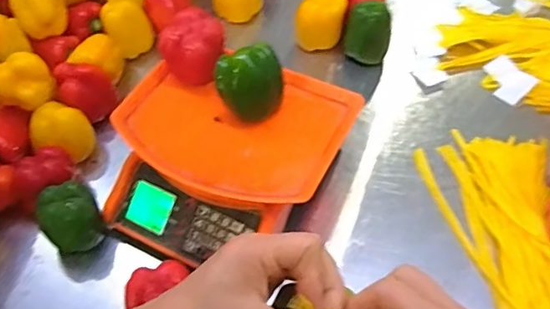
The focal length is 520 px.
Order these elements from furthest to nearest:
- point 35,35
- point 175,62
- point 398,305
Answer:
point 35,35, point 175,62, point 398,305

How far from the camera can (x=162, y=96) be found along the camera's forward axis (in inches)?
27.77

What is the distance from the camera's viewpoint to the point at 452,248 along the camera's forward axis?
691mm

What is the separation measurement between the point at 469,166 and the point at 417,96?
0.150 meters

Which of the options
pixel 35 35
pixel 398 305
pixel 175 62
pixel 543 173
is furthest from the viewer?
pixel 35 35

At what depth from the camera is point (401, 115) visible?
84.1cm

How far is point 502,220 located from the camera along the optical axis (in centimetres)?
71.9

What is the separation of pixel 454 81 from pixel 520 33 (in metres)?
0.173

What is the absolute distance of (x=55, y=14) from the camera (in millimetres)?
870

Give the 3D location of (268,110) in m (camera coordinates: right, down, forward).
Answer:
(-0.009, -0.057, 0.677)

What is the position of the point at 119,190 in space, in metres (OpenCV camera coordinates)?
(-0.210, 0.049, 0.701)

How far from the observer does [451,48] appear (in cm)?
92.1

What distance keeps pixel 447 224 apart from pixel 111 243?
0.472m

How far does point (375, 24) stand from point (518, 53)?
26.0 cm

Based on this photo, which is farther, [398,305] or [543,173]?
[543,173]

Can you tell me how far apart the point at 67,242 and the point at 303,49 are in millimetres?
513

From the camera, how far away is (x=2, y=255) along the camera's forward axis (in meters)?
0.747

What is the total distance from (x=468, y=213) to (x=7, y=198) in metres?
0.651

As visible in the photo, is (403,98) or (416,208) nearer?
(416,208)

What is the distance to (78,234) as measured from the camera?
0.677 m

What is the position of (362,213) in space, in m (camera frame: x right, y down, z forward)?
(0.123, 0.084, 0.744)

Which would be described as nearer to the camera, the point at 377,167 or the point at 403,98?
the point at 377,167

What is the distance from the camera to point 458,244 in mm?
694
